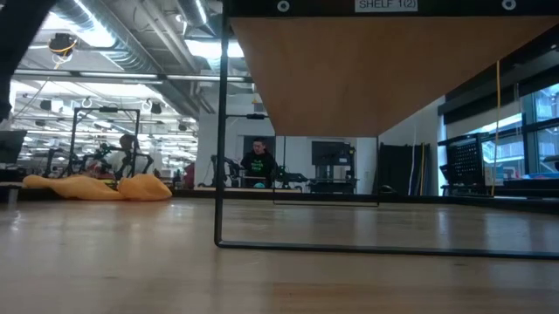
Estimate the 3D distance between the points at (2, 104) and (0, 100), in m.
0.01
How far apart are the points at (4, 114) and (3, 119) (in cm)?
0.9
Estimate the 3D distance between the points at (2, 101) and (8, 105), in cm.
2.4
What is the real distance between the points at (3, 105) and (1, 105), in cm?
0.5
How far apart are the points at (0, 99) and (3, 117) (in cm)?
3.3
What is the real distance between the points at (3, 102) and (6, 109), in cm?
2.1
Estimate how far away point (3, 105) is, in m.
0.41
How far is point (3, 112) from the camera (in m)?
0.41
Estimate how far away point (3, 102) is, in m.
0.40
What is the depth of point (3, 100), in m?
0.40
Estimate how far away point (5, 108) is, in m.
0.42
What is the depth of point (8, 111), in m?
0.43
